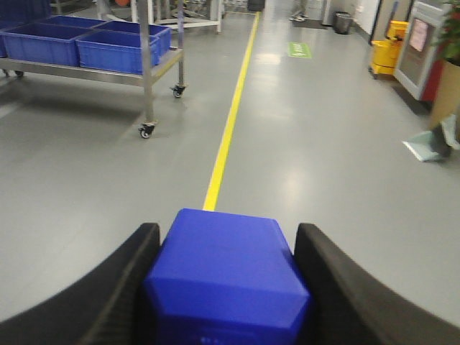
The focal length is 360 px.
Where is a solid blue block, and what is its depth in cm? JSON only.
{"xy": [224, 284], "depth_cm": 9.6}
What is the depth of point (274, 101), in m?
2.929
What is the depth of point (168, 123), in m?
2.439
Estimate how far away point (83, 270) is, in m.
1.339
